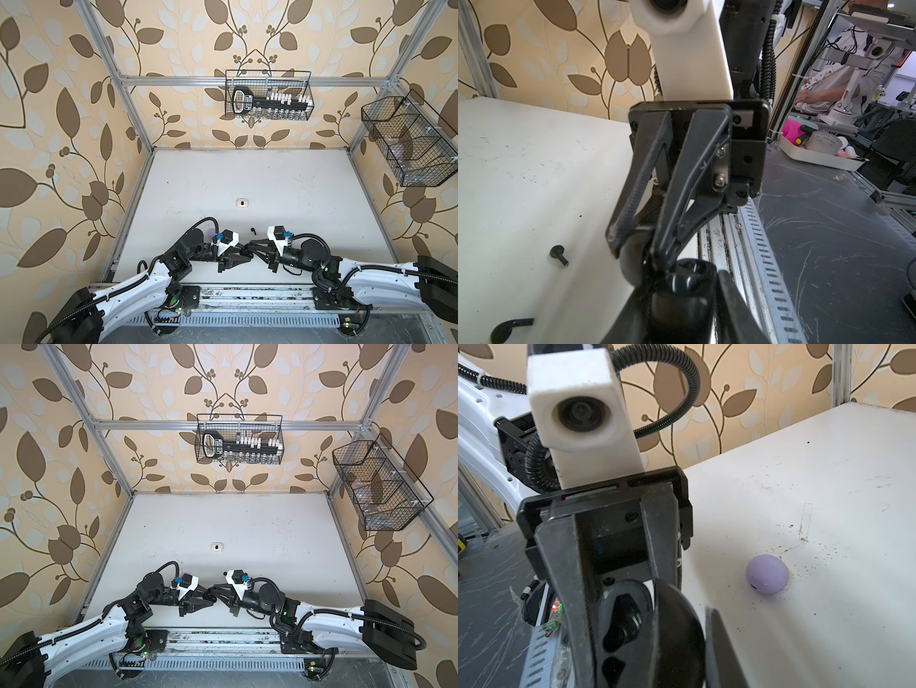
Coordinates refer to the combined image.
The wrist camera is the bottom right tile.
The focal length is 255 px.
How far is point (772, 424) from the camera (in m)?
0.768
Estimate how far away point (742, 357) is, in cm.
66.5
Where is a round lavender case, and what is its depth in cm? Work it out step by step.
Pixel: (766, 573)
Endpoints: (746, 574), (787, 574)
Size in the image = 787 - 746 = 41 px
True size ≈ 4.9 cm
Distance = focal length · true size / size in the image = 255 · 4.9 / 41 = 30.5 cm
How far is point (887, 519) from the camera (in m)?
0.358
